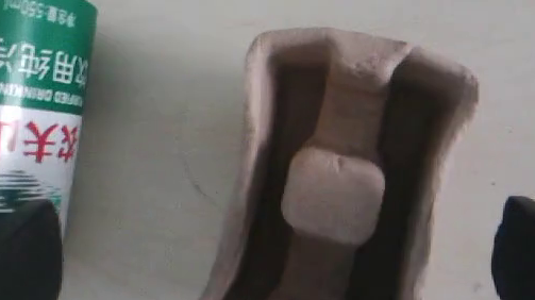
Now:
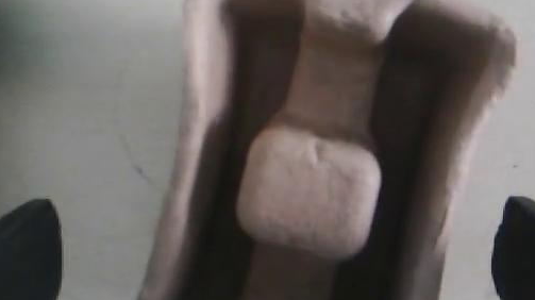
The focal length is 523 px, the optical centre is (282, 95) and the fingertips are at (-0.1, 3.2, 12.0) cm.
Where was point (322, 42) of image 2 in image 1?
[342, 85]
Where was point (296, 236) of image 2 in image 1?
[324, 226]
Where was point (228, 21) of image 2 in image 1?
[274, 70]
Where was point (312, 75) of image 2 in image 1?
[334, 109]
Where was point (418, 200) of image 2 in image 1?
[413, 202]
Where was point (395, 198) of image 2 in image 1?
[396, 204]
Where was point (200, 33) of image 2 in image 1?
[256, 78]
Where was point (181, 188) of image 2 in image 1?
[242, 190]
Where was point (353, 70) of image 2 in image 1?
[364, 106]
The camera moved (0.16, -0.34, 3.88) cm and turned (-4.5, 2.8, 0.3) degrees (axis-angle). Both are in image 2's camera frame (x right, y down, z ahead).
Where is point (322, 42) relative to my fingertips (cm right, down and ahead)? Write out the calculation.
Same point in image 1: (342, 85)
Lens distortion: small
Without the rotation = (342, 85) rotated by (4.5, -2.8, -0.3) degrees = (316, 44)
Shift in x = 316 - 322 = -6 px, too small to triangulate
Depth by eye: about 10.6 cm
Right of the camera = (x - centre x) * depth / focal length = (322 - 282) * 10.6 / 523 = 0.8 cm
Down from the camera = (y - centre y) * depth / focal length = (42 - 95) * 10.6 / 523 = -1.1 cm
From the fingertips = (right, down, depth) - fingertips = (0.8, -1.1, 10.6) - (-0.1, 3.2, 12.0) = (0.9, -4.3, -1.4) cm
Is that point where the fingertips would close? no
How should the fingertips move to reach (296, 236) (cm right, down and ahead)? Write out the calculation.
Same point in image 1: (324, 226)
Lens distortion: small
Without the rotation = (324, 226) rotated by (4.5, -2.8, -0.3) degrees = (298, 183)
Shift in y = 183 - 236 = -53 px
Pixels from centre = 183 - 95 = 88 px
Depth = (focal length * move down - pixels from centre * move ahead) / shift = (523 * (-0.34) - 88 * 3.88) / (-53) = (-177.82 - 341.44) / (-53) = -519.26 / (-53) = 9.8 cm
Right of the camera = (x - centre x) * depth / focal length = (296 - 282) * 9.8 / 523 = 0.3 cm
Down from the camera = (y - centre y) * depth / focal length = (236 - 95) * 9.8 / 523 = 2.6 cm
From the fingertips = (right, down, depth) - fingertips = (0.3, 2.6, 9.8) - (-0.1, 3.2, 12.0) = (0.4, -0.6, -2.2) cm
Is that point where the fingertips would close? maybe
